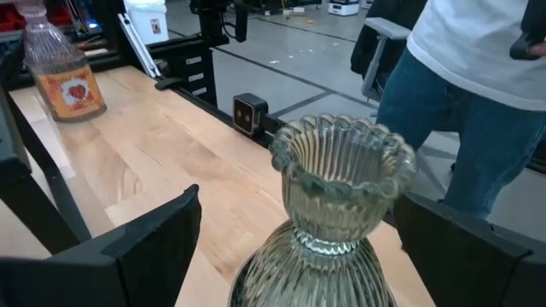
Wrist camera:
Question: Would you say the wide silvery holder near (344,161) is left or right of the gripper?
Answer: Right, that's it.

